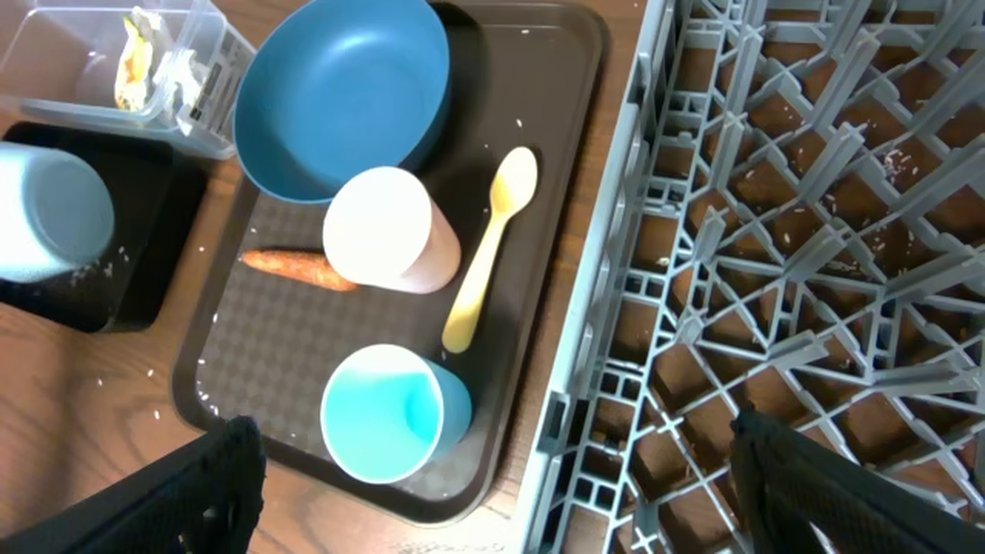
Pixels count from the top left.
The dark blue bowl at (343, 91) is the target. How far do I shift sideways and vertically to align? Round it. left by 5in and up by 1in
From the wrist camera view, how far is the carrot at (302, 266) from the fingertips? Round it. approx. 13in
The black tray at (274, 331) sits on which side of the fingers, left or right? left
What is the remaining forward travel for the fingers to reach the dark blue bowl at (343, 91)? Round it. approx. 16in
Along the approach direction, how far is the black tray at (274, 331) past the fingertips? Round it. approx. 11in
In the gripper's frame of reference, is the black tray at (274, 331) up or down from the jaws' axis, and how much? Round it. down by 6in
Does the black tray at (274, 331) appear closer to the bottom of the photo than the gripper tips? no
